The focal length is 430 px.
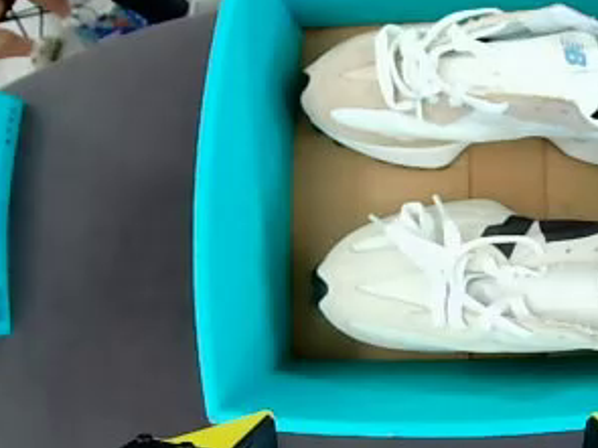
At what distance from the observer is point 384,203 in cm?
33.0

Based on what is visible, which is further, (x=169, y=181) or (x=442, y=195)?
(x=169, y=181)

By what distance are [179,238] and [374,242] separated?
201 millimetres

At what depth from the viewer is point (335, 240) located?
0.339 metres

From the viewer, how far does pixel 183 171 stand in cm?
39.3

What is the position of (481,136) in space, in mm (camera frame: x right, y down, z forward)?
(116, -59, 258)

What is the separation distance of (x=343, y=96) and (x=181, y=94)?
0.199 meters

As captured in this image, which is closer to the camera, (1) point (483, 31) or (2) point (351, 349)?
(1) point (483, 31)

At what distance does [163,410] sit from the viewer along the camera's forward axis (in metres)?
0.386

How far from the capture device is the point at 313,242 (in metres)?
0.345

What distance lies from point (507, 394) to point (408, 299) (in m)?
0.084

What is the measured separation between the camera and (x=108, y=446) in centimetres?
40.9

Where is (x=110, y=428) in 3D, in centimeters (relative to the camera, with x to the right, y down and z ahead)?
(-22.7, 21.1, 40.8)

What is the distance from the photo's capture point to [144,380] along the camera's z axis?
1.291 feet

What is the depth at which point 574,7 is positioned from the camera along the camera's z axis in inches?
10.07

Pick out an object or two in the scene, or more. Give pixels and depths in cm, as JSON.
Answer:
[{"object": "box", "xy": [242, 173], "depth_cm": 26.5}]

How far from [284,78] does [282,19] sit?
1.93 inches
